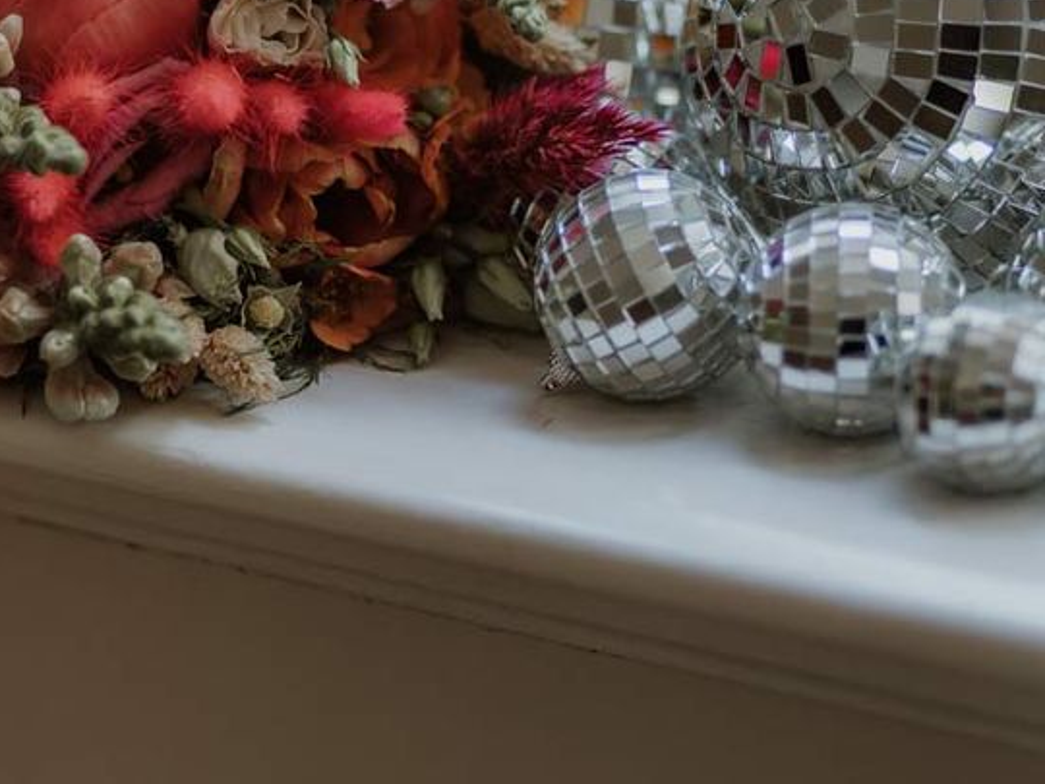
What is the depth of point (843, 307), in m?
1.137
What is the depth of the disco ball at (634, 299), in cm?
116.6
